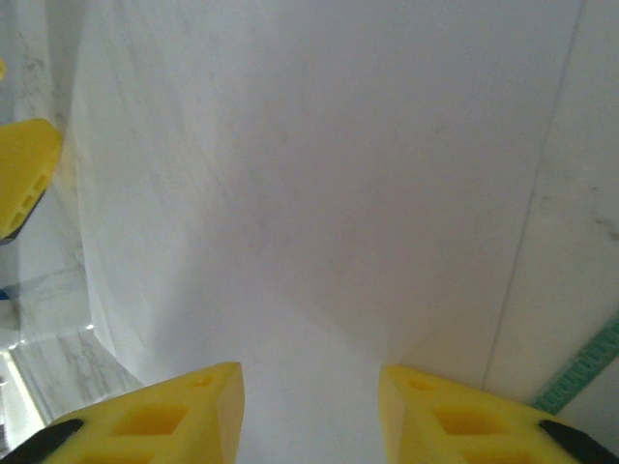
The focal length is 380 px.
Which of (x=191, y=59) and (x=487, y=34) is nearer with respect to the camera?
(x=487, y=34)

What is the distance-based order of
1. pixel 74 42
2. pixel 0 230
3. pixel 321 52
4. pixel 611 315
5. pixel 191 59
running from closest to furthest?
pixel 611 315 → pixel 321 52 → pixel 191 59 → pixel 74 42 → pixel 0 230

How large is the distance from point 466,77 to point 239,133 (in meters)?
0.07

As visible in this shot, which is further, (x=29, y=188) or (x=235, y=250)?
(x=29, y=188)

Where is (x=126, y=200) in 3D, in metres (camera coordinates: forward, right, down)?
(0.169, -0.082, -0.015)

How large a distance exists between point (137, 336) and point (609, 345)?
18.8 centimetres

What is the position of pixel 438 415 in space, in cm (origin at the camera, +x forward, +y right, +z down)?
(6.9, 2.4, 3.3)

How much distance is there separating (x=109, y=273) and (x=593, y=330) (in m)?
0.20

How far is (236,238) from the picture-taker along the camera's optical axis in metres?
0.12

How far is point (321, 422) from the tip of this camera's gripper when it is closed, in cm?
2.8

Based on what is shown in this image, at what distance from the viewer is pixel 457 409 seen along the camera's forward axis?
0.07m

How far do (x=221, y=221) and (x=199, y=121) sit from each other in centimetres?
3.4

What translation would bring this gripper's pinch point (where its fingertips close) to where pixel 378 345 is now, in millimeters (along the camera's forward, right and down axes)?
(1, 16, -9)

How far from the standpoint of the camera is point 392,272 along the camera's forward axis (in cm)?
8.8

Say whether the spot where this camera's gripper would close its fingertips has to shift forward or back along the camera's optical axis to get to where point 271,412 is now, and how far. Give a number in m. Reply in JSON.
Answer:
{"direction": "forward", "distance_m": 0.035}

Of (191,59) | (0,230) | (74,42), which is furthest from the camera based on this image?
(0,230)

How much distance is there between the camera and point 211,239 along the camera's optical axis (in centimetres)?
13.2

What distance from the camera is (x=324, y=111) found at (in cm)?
9.2

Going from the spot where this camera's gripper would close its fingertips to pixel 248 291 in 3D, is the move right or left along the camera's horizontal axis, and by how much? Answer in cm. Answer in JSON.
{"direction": "left", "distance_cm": 2.1}

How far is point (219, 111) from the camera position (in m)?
0.12

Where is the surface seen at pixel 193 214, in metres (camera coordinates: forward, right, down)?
(0.136, -0.041, -0.008)

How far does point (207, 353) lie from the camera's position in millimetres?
148

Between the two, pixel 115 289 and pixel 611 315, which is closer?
pixel 611 315

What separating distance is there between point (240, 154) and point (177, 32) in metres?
0.05

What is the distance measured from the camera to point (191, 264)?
14.4cm

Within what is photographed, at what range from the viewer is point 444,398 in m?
0.07

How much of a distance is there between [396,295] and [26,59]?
254 mm
